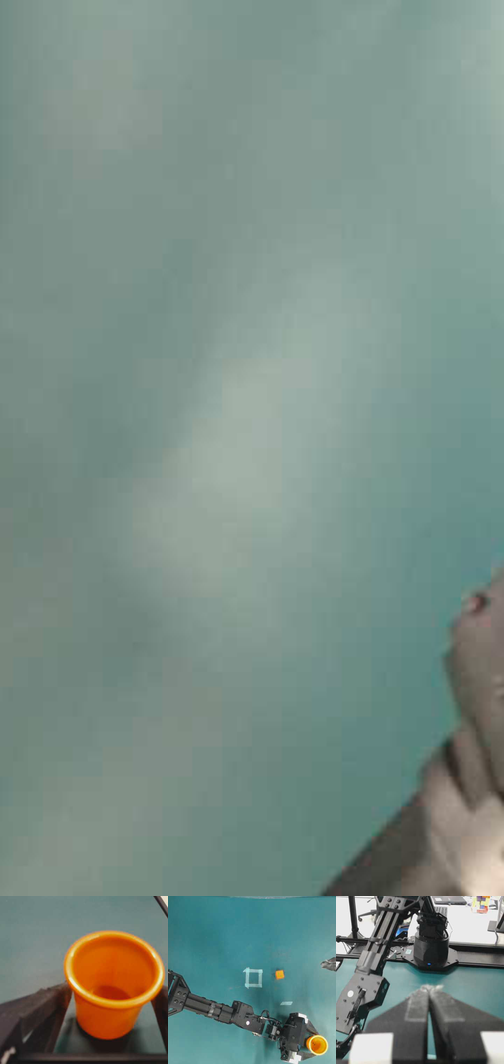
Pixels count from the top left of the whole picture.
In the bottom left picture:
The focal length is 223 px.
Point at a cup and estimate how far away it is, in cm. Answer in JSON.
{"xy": [113, 983], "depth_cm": 18.3}
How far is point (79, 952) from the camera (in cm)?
14.0
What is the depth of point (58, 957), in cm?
21.3
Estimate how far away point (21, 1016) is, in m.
0.095
